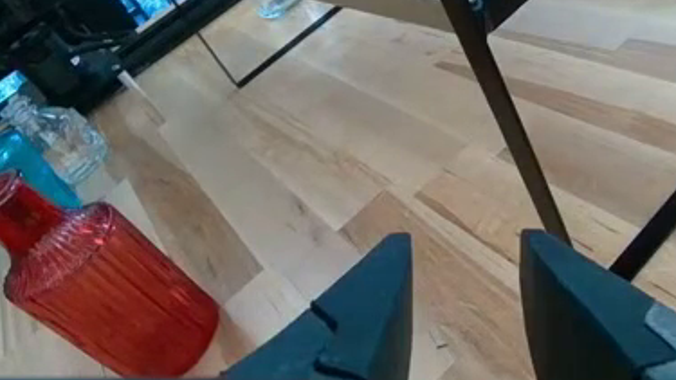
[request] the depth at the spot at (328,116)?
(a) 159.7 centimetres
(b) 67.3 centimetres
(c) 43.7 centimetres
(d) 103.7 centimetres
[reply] (c) 43.7 centimetres
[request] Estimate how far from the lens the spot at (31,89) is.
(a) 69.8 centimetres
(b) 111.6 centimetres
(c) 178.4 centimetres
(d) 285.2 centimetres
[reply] (a) 69.8 centimetres
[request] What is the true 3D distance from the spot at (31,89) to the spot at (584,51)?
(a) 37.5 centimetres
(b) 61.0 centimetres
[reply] (b) 61.0 centimetres
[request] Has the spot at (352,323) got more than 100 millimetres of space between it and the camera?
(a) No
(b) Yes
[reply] (a) No
